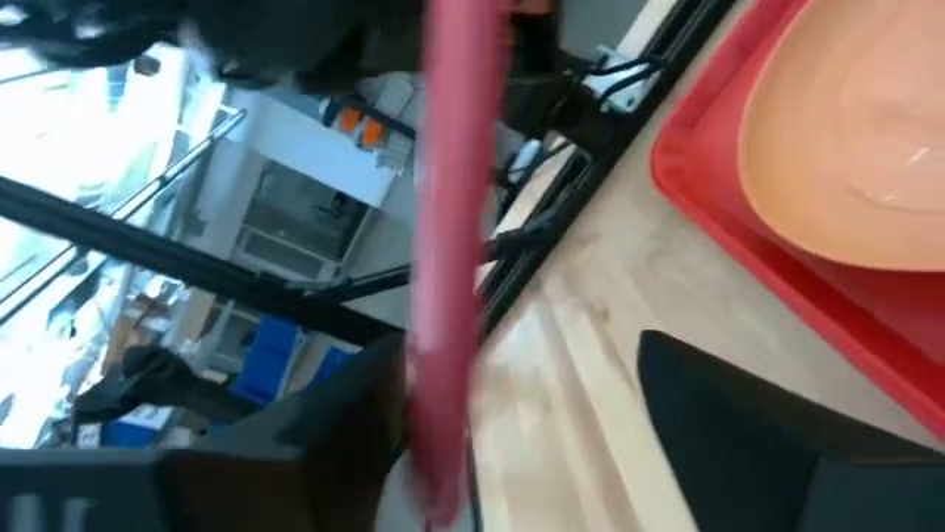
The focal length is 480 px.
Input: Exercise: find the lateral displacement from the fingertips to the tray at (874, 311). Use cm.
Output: Right 19.8cm
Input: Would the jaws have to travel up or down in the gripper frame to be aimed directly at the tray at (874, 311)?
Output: Down
